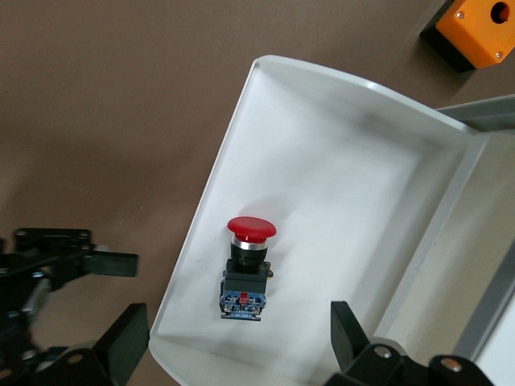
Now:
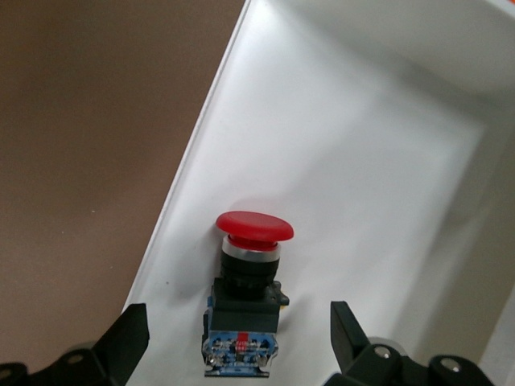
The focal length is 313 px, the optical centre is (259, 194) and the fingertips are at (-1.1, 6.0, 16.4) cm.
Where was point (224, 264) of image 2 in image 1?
[233, 251]
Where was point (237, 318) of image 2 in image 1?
[241, 284]
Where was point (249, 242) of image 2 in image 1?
[247, 238]
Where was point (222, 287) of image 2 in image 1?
[231, 265]
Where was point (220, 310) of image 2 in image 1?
[230, 279]
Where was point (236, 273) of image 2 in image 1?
[240, 257]
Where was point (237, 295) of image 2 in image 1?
[240, 270]
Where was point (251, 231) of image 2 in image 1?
[249, 231]
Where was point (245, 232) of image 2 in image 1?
[245, 232]
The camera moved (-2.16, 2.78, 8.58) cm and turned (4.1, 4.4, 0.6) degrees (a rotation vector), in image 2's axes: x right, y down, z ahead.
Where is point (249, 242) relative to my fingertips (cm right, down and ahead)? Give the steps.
Match in image 1: (247, 238)
Lens distortion: small
Without the rotation = (247, 238) rotated by (-4.1, -4.4, -0.6) degrees = (223, 262)
Shift in x = 223 - 249 = -26 px
Pixels from centre = 223 - 259 = -36 px
Depth = (focal length * move right - pixels from centre * move ahead) / shift = (313 * (-2.16) - (-36) * 8.58) / (-26) = (-676.08 - (-308.88)) / (-26) = -367.2 / (-26) = 14.1 cm
Right of the camera = (x - centre x) * depth / focal length = (249 - 259) * 14.1 / 313 = -0.5 cm
Down from the camera = (y - centre y) * depth / focal length = (242 - 194) * 14.1 / 313 = 2.2 cm
Offset = (right, down, depth) - fingertips = (-0.5, 2.2, 14.1) - (-1.1, 6.0, 16.4) = (0.6, -3.8, -2.3) cm
If I closed now, would that point be between the fingertips? no
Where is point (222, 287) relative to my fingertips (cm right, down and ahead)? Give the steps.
Match in image 1: (231, 265)
Lens distortion: small, but there's too little parallax to triangulate reliably
Depth by eye: about 15.7 cm
Right of the camera = (x - centre x) * depth / focal length = (222 - 259) * 15.7 / 313 = -1.9 cm
Down from the camera = (y - centre y) * depth / focal length = (287 - 194) * 15.7 / 313 = 4.7 cm
Offset = (right, down, depth) - fingertips = (-1.9, 4.7, 15.7) - (-1.1, 6.0, 16.4) = (-0.8, -1.3, -0.7) cm
If I closed now, would that point be between the fingertips? maybe
